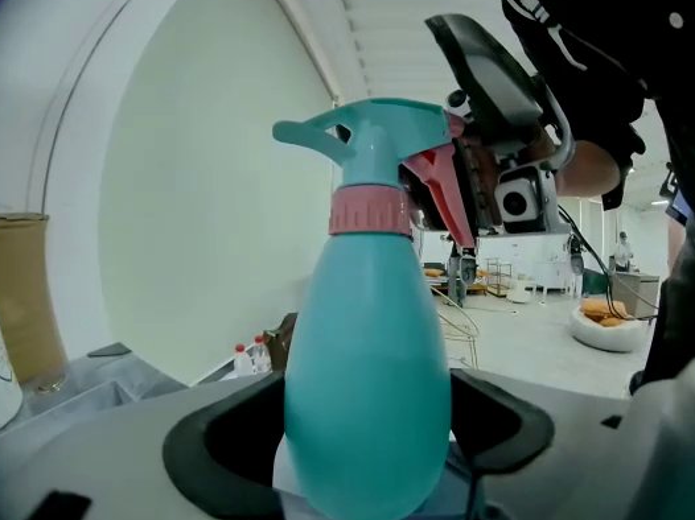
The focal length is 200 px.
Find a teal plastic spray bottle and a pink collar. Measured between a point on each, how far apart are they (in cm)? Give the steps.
Teal plastic spray bottle: at (366, 386), depth ≈ 7.1 cm
Pink collar: at (369, 211), depth ≈ 8.7 cm
Gap across the image ≈ 7.1 cm
Depth gap = 8.7 − 7.1 = 1.6 cm
Distance = √(gap across the image² + depth gap²) = √(7.1² + 1.6²) = 7.3 cm
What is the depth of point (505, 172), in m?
0.114
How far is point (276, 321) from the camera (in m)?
1.039
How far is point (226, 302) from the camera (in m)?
0.695
